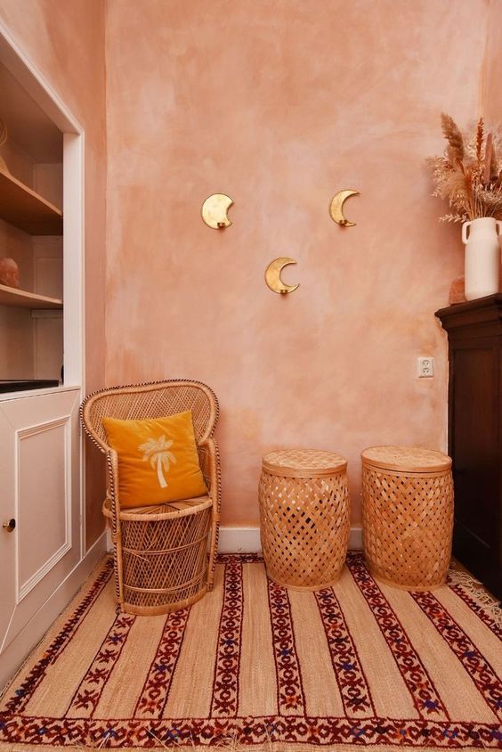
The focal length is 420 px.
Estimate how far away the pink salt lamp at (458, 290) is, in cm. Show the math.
Edge pixels: (455, 278), (457, 304)
Actual size ≈ 12.8 cm
Size in pixels = √((457 − 455)² + (304 − 278)²) = 26 px
Depth = focal length × actual size / size in pixels = 420 × 12.8 / 26 = 206.8 cm
